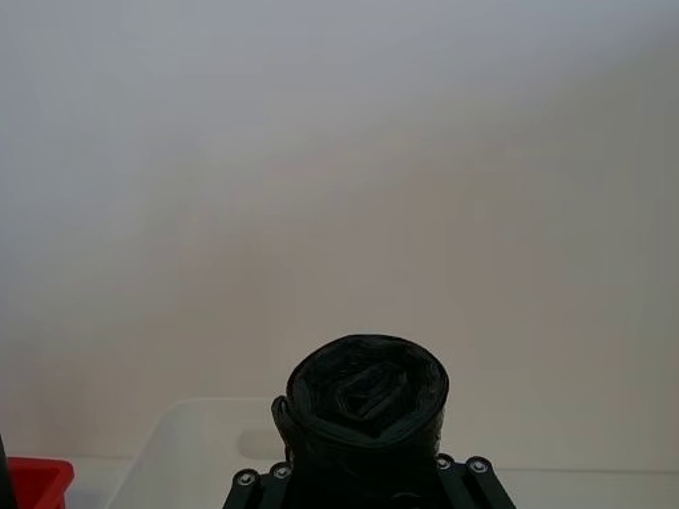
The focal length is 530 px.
* **which nearer point <627, 128> or point <291, 437>:** Point <291, 437>
* **closest to lens, point <436, 47> or the black roll at <364, 409>:** The black roll at <364, 409>
* **the black roll at <364, 409> to point <226, 319> straight line:** 38 centimeters
* **point <226, 319> camera range:** 49 centimeters
* **lens-to-point <149, 104> distance:** 43 centimeters
* **Distance (point <291, 437>, point <149, 104>):** 38 centimeters
* **point <522, 293> observed depth:** 47 centimeters
* **point <351, 308> z-depth:** 48 centimeters
